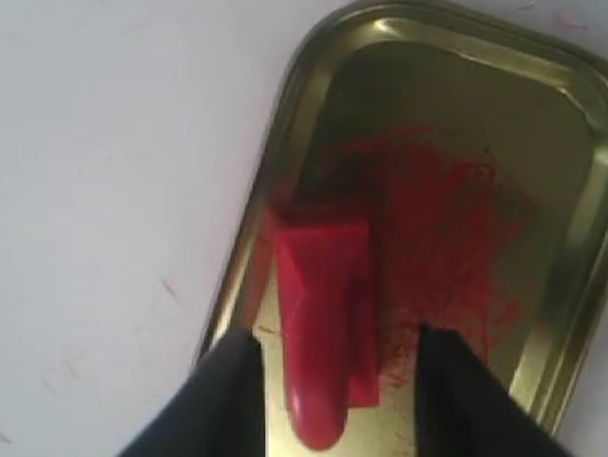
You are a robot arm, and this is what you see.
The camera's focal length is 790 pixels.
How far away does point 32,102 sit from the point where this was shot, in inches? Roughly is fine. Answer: Point 32,102 sits about 8 inches away.
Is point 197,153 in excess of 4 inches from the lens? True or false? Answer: true
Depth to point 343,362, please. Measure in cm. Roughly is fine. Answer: About 16 centimetres from the camera.
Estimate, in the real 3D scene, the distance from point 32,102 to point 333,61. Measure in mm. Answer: Just about 73 millimetres.
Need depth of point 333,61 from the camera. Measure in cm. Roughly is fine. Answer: Maybe 18 centimetres.
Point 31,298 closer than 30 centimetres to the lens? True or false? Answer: true
